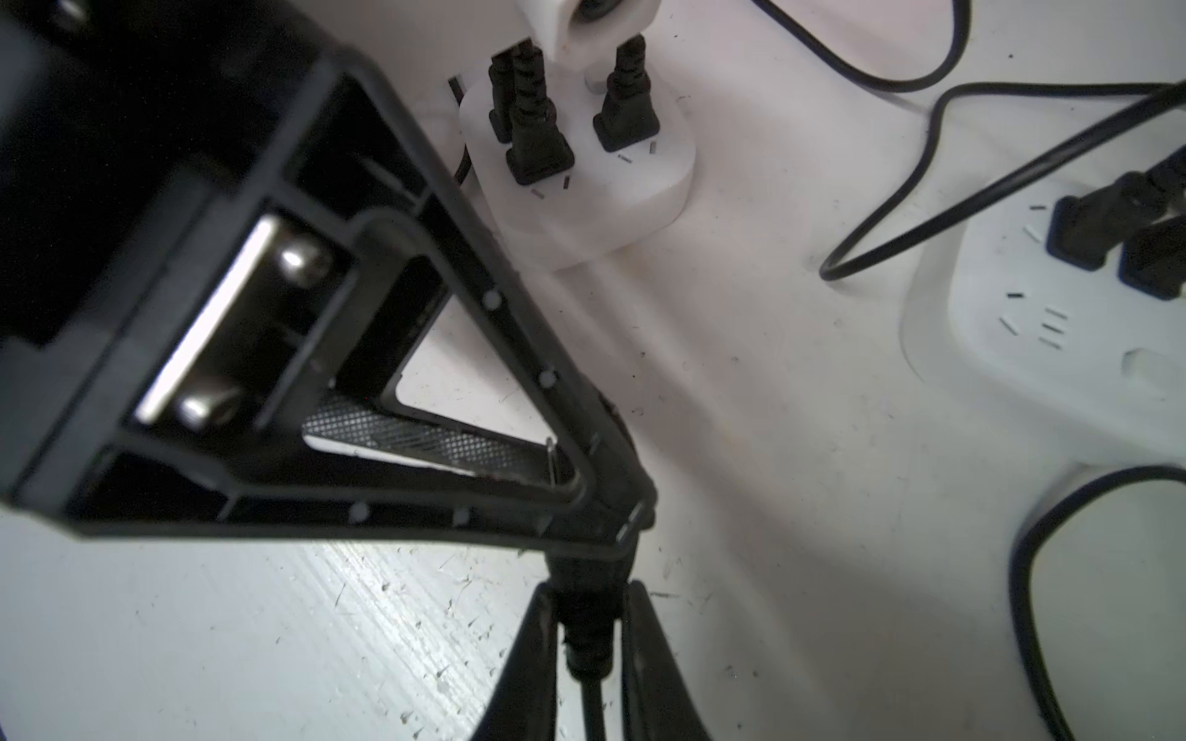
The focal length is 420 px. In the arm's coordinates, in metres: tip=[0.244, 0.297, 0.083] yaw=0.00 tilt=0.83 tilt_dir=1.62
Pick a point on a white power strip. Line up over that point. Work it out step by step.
White power strip: at (1047, 343)
Going straight down, the gripper lands at: (592, 603)
Error right in the image: about 0.164 m
Error up in the image: about 0.075 m
Image right, in the arm's axes = (cos(yaw), sin(yaw)) = (cos(0.00), sin(0.00)) = (1.000, 0.000)
Image up, in the arm's axes = (-sin(yaw), cos(yaw)) = (0.000, 1.000)
Move = error right * image right + error up * image up = 0.164 * (1.000, 0.000) + 0.075 * (0.000, 1.000) = (0.164, 0.075) m
Goal = tip + move = (0.244, 0.297) + (0.164, 0.075) = (0.408, 0.372) m
Distance to move = sqrt(0.164^2 + 0.075^2) = 0.180 m
Already lined up (within 0.02 m)? 0.180 >= 0.02, so no
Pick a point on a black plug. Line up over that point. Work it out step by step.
Black plug: at (627, 121)
Going straight down, the gripper lands at: (592, 603)
Error right in the image: about 0.013 m
Error up in the image: about 0.167 m
Image right, in the arm's axes = (cos(yaw), sin(yaw)) = (cos(0.00), sin(0.00)) = (1.000, 0.000)
Image up, in the arm's axes = (-sin(yaw), cos(yaw)) = (0.000, 1.000)
Move = error right * image right + error up * image up = 0.013 * (1.000, 0.000) + 0.167 * (0.000, 1.000) = (0.013, 0.167) m
Goal = tip + move = (0.244, 0.297) + (0.013, 0.167) = (0.257, 0.464) m
Distance to move = sqrt(0.013^2 + 0.167^2) = 0.168 m
Already lined up (within 0.02 m)? 0.168 >= 0.02, so no
